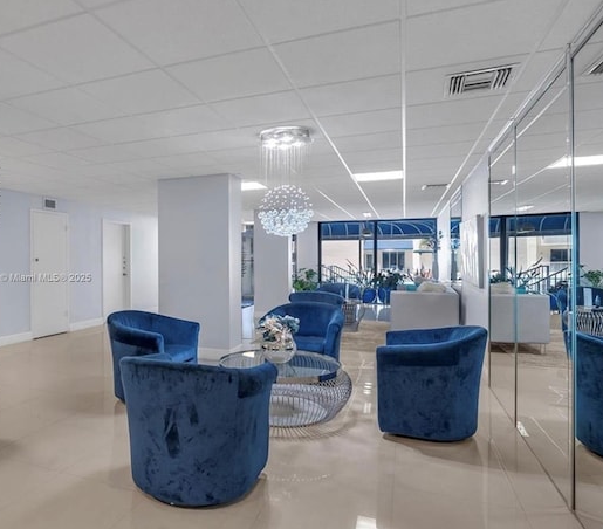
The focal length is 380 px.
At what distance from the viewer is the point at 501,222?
12.9ft

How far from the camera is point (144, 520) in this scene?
2032 millimetres

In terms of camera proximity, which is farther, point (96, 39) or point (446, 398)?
point (446, 398)

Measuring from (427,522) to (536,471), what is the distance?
1.06 metres

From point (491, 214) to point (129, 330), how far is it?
399cm

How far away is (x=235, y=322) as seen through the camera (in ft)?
18.4

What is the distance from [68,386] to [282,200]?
323 centimetres

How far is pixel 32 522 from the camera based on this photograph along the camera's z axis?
2044mm

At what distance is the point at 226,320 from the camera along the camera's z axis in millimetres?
5452

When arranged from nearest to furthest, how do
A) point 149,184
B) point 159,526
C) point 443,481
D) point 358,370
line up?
point 159,526 < point 443,481 < point 358,370 < point 149,184

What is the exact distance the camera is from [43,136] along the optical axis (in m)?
3.90

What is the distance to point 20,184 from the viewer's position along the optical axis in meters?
6.11

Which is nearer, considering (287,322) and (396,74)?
(396,74)

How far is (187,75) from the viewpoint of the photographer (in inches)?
103

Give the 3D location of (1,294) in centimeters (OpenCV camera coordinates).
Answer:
(-485, 50, 636)

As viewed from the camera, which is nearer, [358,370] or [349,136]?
[349,136]

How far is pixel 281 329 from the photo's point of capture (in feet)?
11.4

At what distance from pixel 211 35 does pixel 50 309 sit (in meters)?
6.90

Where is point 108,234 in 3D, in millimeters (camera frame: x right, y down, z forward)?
(-4291, -653, 8660)

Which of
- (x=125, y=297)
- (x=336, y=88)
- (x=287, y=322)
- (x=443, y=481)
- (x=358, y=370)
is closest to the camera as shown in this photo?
(x=443, y=481)

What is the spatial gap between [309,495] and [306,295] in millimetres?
4179

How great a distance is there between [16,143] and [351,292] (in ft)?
23.3

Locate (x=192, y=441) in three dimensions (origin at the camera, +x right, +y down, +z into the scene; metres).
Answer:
(-0.60, 0.98, 2.07)
